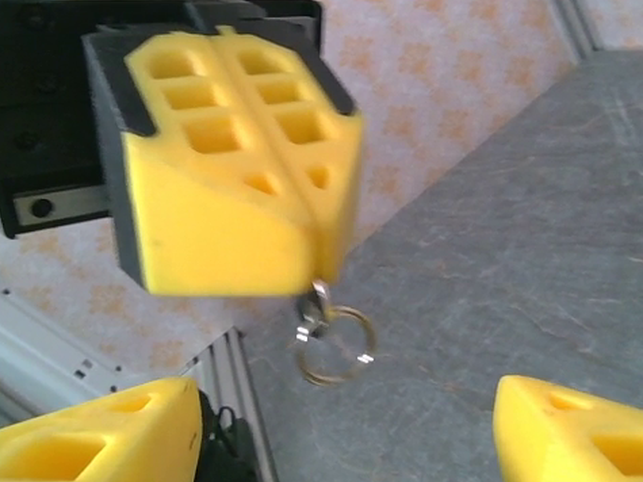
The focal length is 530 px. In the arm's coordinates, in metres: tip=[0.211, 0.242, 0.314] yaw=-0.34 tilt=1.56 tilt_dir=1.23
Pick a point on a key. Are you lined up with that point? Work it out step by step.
Key: pixel (314, 297)
Where the gripper would land if it went straight down: below the picture
Offset right in the picture ≈ 0.002 m
Offset up in the picture ≈ 0.011 m
Picture right, in the arm's axes = (cos(yaw), sin(yaw)) = (cos(-0.34), sin(-0.34)) = (0.943, -0.333)
Picture up, in the arm's axes = (-sin(yaw), cos(yaw)) = (0.333, 0.943)
Move = offset right × picture right + offset up × picture up = 0.002 × (0.943, -0.333) + 0.011 × (0.333, 0.943) = (0.006, 0.010) m
Target = tip + move = (0.211, 0.242) + (0.006, 0.010) = (0.217, 0.252) m
Distance to move = √(0.006² + 0.010²) = 0.012 m
Lined up (within 0.02 m)? 0.012 < 0.02, so yes
